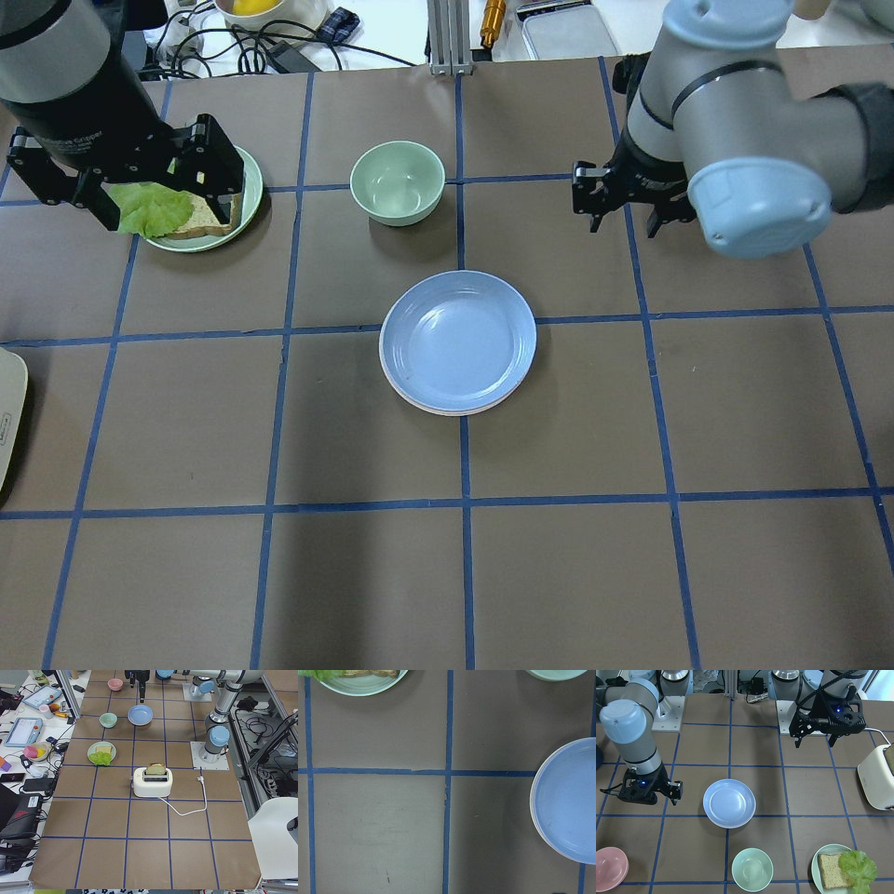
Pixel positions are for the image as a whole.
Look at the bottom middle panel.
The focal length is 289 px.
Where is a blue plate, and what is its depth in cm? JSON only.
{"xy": [586, 800], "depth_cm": 48.7}
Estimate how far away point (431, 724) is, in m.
0.49
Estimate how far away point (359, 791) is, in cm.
50.7
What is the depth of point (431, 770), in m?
0.50
